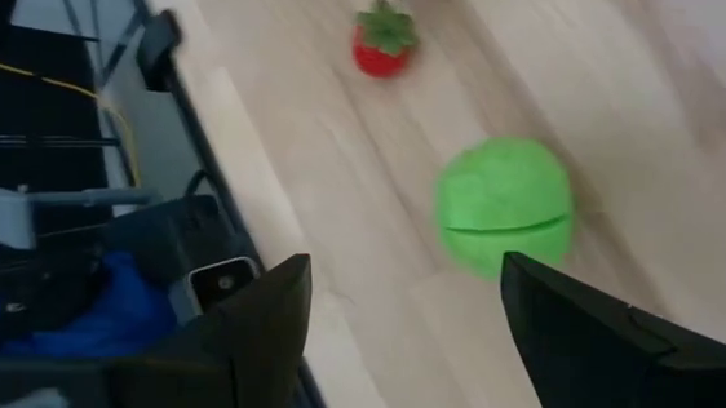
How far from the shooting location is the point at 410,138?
191 mm

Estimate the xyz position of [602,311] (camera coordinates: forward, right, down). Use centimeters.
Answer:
(7.1, 4.1, 1.8)

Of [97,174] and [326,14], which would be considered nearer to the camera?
[326,14]

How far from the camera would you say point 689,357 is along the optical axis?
56 mm

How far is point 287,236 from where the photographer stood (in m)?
0.248

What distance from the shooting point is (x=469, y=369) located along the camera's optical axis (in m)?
0.188

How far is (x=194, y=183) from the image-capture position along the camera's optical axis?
29.0 centimetres

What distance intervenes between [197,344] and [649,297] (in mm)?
149

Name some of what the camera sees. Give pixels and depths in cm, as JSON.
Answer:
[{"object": "green ball", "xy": [505, 207], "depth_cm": 13.3}]

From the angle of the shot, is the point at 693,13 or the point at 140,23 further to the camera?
the point at 140,23

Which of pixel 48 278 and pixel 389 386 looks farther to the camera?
pixel 48 278

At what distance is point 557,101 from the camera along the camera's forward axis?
0.152 metres

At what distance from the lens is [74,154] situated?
187.9 cm

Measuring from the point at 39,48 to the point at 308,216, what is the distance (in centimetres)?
230.5

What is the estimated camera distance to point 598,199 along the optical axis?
0.148 metres

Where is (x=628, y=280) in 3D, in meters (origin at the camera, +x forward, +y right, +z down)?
(0.146, 0.094, 0.027)

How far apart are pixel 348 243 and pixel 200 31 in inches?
6.89

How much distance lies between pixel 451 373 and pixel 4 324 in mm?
662
